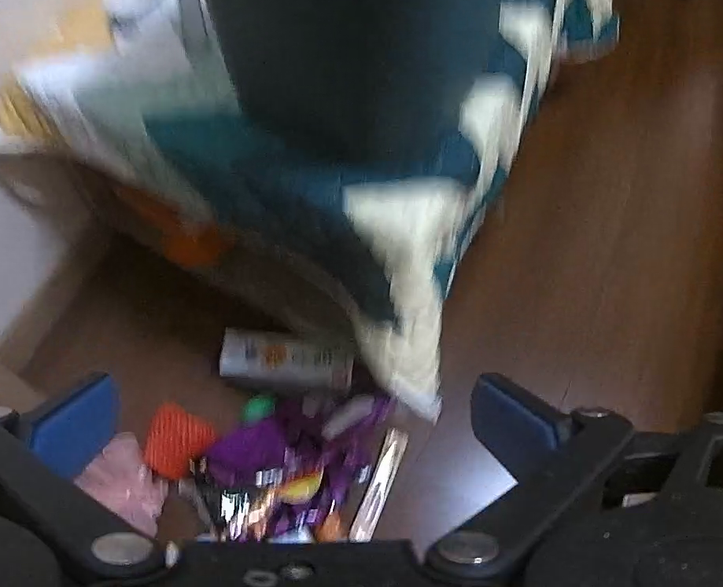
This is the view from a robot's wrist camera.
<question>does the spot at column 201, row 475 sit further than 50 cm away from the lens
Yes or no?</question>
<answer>Yes.</answer>
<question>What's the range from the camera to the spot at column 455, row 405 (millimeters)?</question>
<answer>744 mm.</answer>
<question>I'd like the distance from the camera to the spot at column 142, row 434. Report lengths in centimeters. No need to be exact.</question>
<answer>73 cm.</answer>
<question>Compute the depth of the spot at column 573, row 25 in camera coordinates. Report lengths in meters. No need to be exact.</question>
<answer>0.76 m.</answer>
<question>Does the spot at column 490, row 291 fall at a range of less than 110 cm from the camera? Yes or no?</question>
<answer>Yes.</answer>
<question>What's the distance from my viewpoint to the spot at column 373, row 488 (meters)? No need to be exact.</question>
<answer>0.69 m.</answer>
